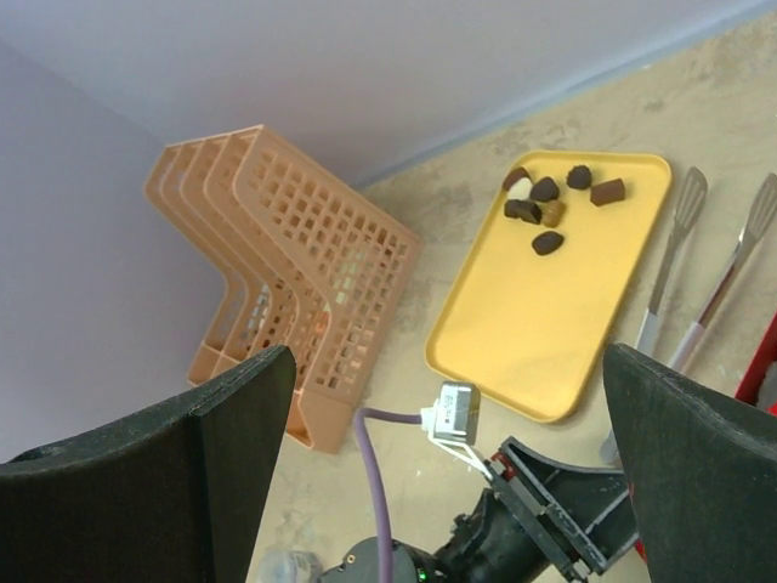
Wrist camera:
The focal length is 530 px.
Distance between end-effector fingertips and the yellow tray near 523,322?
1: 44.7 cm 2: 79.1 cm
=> 1
